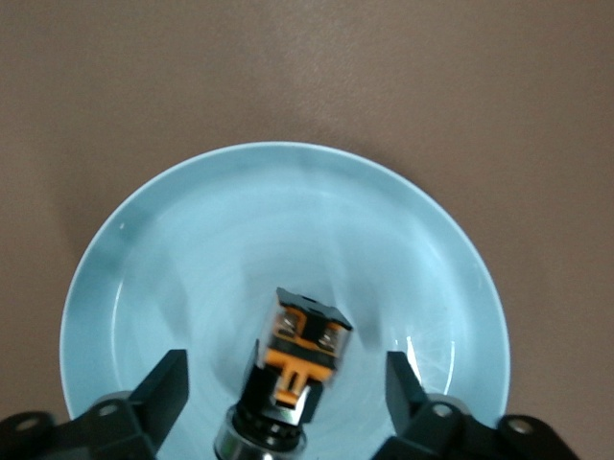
The blue plate located at (288, 212): lateral and vertical shift needed to align the TCP?
Right: 1 mm, up: 72 mm
Is the fingertip distance to the orange switch located at (297, 356) shorter than 30 mm? Reply YES or NO.
NO
Quick one: depth of the blue plate located at (288, 212)?
158 mm
